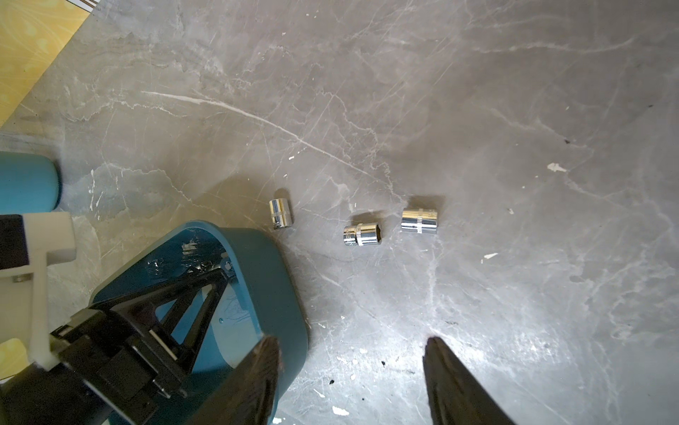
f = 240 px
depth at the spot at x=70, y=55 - 15.8 inches
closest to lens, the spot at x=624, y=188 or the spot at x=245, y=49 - the spot at x=624, y=188
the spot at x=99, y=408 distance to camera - 5.6 inches
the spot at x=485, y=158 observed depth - 6.8 inches
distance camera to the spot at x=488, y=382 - 6.9 inches
